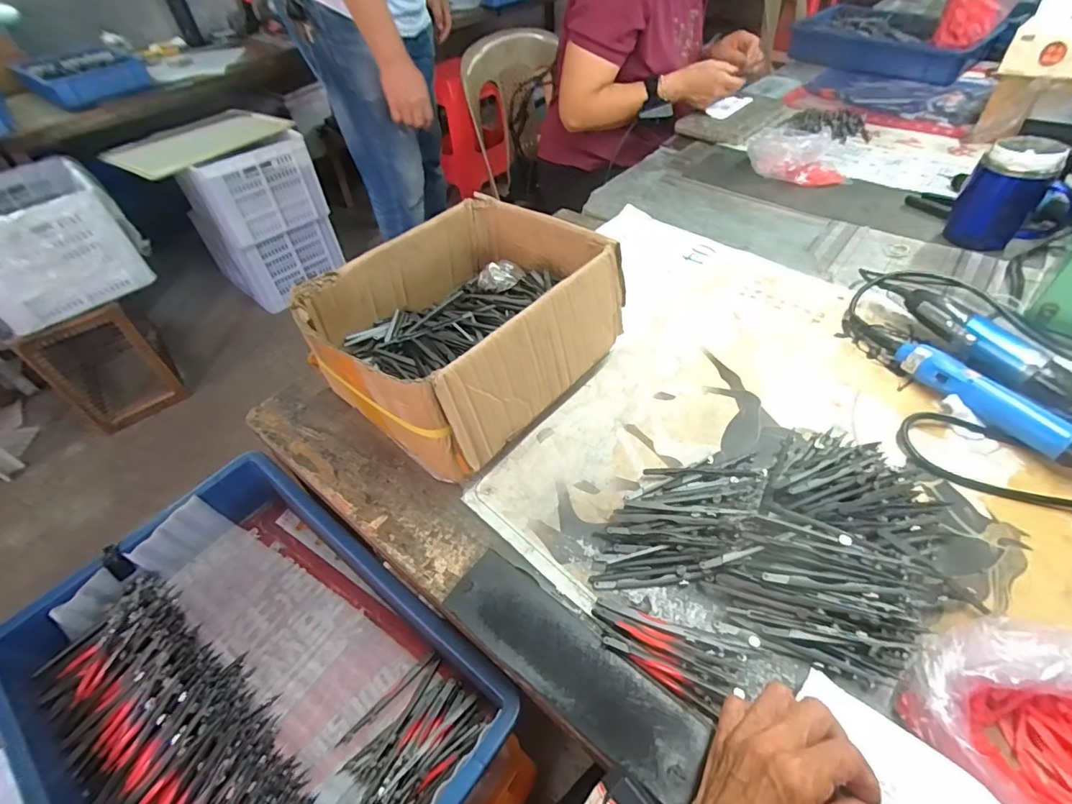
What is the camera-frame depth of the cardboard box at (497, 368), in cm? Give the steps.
Edge pixels: (390, 440), (611, 238)
Real size across the view ~ 32.7 cm
Size in pixels = sqrt((611 - 390)**2 + (440 - 238)**2) = 299 px
Focal length ~ 490 px
Distance from the camera = focal length * real size / size in pixels = 490 * 32.7 / 299 = 53.6 cm
